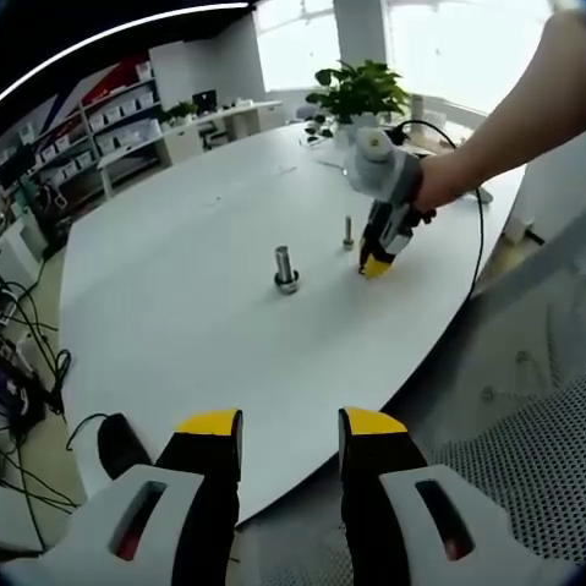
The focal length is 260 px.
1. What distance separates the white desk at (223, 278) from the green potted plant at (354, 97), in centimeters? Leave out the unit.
88.1
